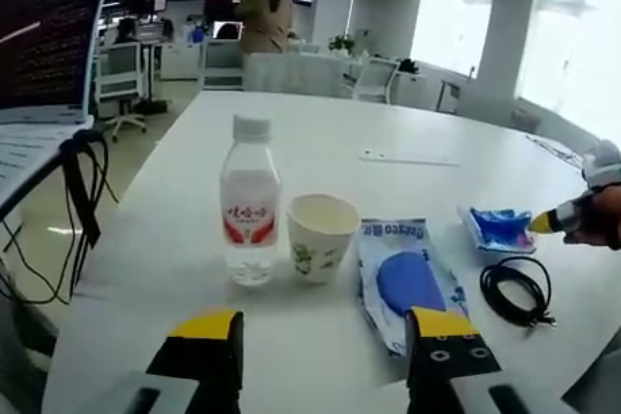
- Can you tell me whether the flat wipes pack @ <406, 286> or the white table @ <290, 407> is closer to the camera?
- The white table
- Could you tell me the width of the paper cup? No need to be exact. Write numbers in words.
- Six centimetres
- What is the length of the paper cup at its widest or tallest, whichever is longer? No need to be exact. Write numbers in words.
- Ten centimetres
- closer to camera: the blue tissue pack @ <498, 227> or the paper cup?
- The paper cup
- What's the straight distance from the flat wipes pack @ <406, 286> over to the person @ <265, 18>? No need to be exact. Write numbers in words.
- Two hundred thirty-two centimetres
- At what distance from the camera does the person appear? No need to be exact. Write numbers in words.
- One hundred ninety-eight centimetres
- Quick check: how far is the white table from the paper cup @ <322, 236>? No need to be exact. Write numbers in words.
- Sixteen centimetres
